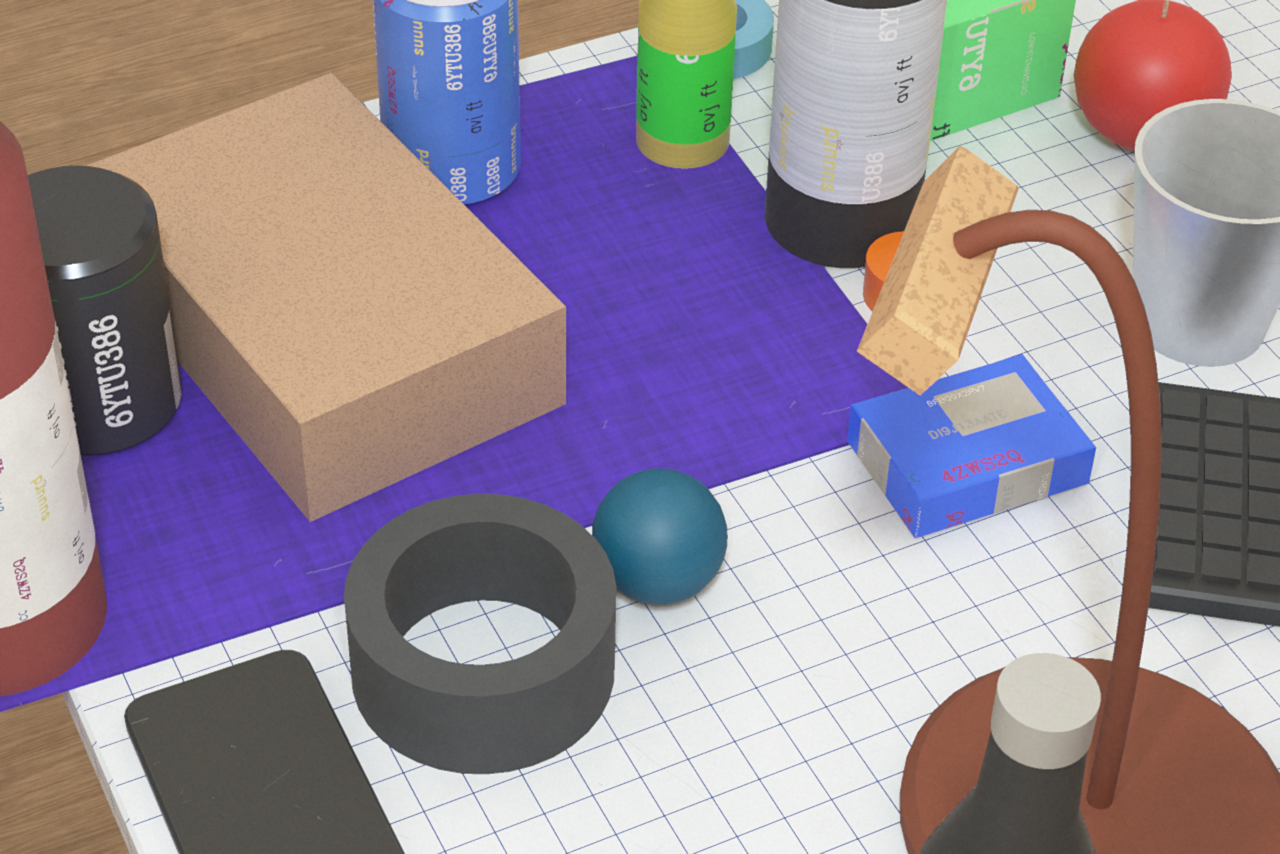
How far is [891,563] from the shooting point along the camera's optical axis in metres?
1.10

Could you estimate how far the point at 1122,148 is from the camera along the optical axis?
1.31m

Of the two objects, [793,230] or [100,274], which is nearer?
[100,274]

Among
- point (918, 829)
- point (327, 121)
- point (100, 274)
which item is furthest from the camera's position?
point (327, 121)

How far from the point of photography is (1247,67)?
1.36m

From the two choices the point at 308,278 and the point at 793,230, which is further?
the point at 793,230

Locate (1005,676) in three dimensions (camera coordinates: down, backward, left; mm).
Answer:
(73, -753, -107)

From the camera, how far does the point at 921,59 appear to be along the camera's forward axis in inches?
45.64

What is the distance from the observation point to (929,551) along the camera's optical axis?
1104 mm

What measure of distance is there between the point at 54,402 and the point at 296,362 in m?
0.15

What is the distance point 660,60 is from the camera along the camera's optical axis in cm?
124.4

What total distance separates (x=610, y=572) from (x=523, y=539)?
1.70 inches

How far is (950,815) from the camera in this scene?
31.75 inches

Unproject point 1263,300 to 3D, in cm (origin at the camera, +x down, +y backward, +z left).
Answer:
(-5.7, -116.0, -28.1)

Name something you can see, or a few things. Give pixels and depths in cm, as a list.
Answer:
- cup (1199, 253): 113.5 cm

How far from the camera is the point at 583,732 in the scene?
3.366ft

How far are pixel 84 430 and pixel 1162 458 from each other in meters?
0.47

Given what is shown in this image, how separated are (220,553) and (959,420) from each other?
325 millimetres
